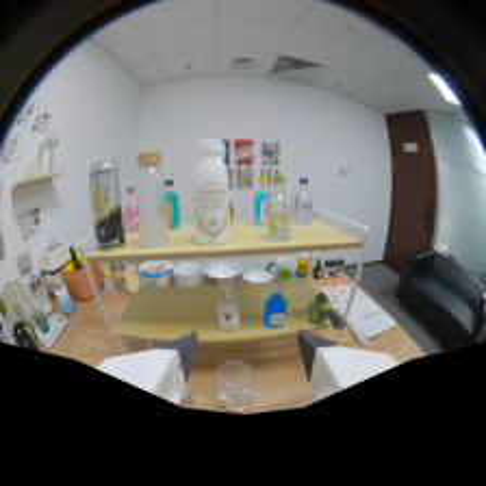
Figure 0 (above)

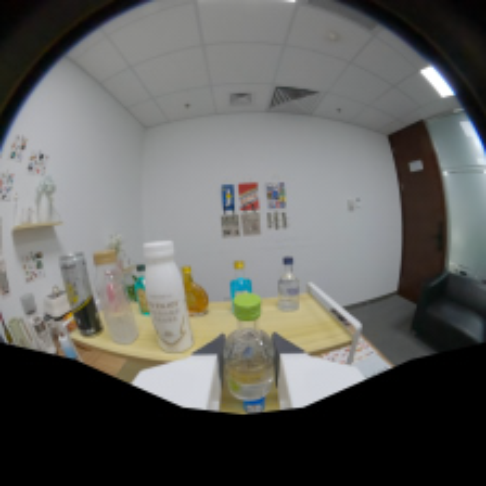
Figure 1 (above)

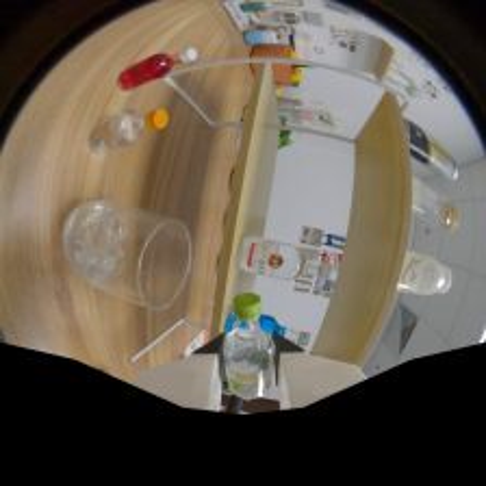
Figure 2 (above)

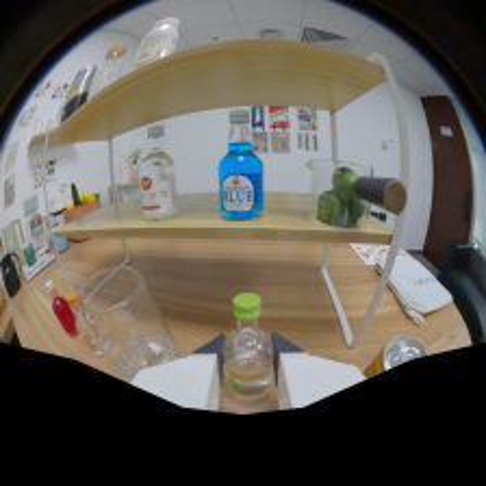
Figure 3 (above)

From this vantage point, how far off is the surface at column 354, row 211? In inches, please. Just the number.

5.1

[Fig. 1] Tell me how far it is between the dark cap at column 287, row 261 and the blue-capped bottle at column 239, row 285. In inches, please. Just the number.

3.6

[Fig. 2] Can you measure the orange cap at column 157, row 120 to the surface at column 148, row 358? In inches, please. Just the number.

15.9

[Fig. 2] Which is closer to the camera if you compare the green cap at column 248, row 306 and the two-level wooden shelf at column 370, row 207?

green cap

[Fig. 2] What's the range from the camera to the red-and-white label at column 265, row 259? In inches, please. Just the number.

7.1

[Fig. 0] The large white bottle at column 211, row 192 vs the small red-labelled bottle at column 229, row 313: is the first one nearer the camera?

yes

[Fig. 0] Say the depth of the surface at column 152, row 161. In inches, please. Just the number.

9.1

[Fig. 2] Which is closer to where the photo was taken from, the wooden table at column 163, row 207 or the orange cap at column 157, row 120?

orange cap

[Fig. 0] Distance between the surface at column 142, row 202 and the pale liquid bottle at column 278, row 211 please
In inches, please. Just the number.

7.8

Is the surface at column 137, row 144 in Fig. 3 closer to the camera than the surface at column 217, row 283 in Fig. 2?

no

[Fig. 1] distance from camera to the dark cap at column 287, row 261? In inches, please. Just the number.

12.6

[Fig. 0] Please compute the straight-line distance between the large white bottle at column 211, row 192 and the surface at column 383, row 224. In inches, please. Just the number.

121.5

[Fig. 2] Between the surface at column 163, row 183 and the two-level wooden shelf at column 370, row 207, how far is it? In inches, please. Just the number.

12.5

